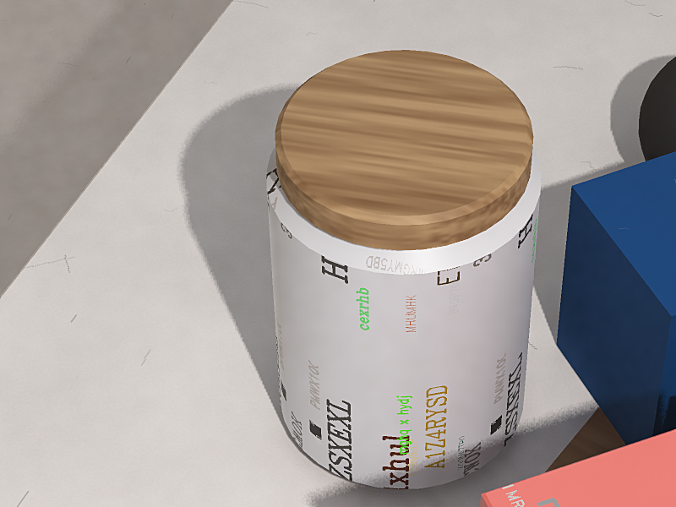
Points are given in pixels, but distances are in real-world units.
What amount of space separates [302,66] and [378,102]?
226mm

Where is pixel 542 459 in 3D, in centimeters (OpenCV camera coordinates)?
(7.3, 7.4, 69.0)

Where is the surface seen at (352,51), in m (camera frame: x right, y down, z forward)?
(0.007, -0.089, 0.850)

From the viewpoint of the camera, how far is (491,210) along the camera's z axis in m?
0.594

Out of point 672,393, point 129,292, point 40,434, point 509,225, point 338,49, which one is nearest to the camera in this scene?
point 509,225

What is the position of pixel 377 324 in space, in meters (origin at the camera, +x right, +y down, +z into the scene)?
(0.013, 0.023, 0.614)

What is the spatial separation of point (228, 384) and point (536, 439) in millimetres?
117

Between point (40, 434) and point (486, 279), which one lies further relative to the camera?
point (40, 434)

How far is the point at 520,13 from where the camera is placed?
867mm

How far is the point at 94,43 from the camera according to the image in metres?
2.097

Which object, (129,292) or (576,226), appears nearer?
(576,226)

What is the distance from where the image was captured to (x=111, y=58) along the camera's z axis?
2.078 metres

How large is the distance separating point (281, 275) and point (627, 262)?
11.6 cm

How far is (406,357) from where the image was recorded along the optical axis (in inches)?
24.58

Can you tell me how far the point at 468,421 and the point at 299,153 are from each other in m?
0.117

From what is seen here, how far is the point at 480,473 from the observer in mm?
686

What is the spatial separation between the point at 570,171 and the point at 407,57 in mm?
176

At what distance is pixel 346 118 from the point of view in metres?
0.617

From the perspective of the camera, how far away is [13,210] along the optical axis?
1.918m

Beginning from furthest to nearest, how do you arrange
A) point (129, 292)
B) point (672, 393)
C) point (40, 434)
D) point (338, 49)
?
point (338, 49), point (129, 292), point (40, 434), point (672, 393)

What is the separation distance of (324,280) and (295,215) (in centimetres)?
2.3

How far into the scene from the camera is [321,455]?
0.678 m
